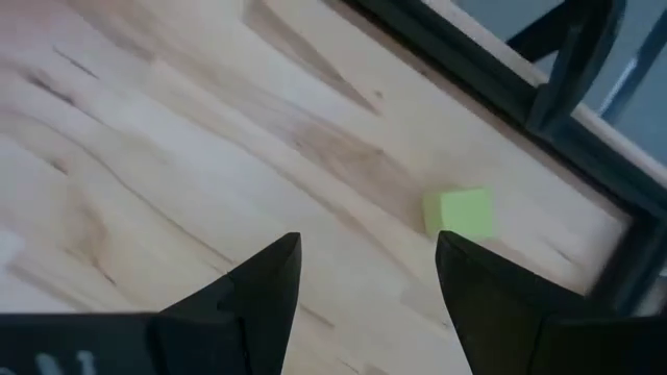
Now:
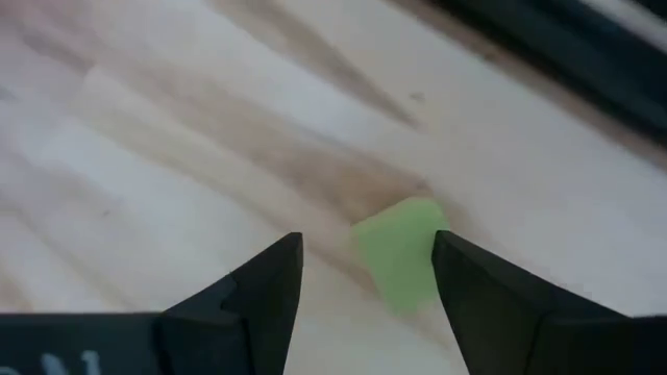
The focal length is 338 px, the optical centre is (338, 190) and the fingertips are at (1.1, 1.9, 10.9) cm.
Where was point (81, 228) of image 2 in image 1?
[147, 174]
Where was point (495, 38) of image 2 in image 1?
[426, 61]
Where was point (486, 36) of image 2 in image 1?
[421, 60]
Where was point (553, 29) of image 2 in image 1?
[460, 60]
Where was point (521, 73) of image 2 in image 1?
[443, 85]
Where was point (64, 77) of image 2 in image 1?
[135, 65]
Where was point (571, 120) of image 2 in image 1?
[476, 118]
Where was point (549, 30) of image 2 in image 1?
[458, 60]
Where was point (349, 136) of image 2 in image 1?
[334, 118]
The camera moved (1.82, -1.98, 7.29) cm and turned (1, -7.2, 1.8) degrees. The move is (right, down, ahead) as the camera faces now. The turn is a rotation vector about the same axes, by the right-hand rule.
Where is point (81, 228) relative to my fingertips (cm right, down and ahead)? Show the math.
In image 1: (147, 174)
Lens distortion: small
With the camera's turn undone = (147, 174) rotated by (-1, 7.2, -1.8) degrees = (199, 186)
Disparity in x = 199 − 81 = 118 px
Pixels from centre = 199 − 338 = -139 px
Depth = (focal length × move right − pixels from centre × move ahead) ÷ disparity = (338 × 1.82 − (-139) × 7.29) ÷ 118 = (615.16 − (-1013.31)) ÷ 118 = 1628.47 ÷ 118 = 13.8 cm
Right of the camera ≈ -10.7 cm
Down from the camera ≈ 1.6 cm
Offset = (right, down, depth) − fingertips = (-10.7, 1.6, 13.8) − (1.1, 1.9, 10.9) = (-11.8, -0.3, 2.9) cm
If I closed now, would that point be between the fingertips? no
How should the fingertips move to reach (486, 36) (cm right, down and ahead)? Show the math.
In image 1: (421, 60)
Lens distortion: small
With the camera's turn undone = (421, 60) rotated by (-1, 7.2, -1.8) degrees = (463, 58)
Disparity in x = 463 − 486 = -23 px
Pixels from centre = 463 − 338 = 125 px
Depth = (focal length × move right − pixels from centre × move ahead) ÷ disparity = (338 × 1.82 − 125 × 7.29) ÷ (-23) = (615.16 − 911.25) ÷ (-23) = -296.09 ÷ (-23) = 12.9 cm
Right of the camera = (x − centre x) × depth ÷ focal length = (486 − 338) × 12.9 ÷ 338 = 5.6 cm
Down from the camera = (y − centre y) × depth ÷ focal length = (36 − 190) × 12.9 ÷ 338 = -5.9 cm
Offset = (right, down, depth) − fingertips = (5.6, -5.9, 12.9) − (1.1, 1.9, 10.9) = (4.5, -7.8, 2.0) cm
If I closed now, would that point be between the fingertips? no
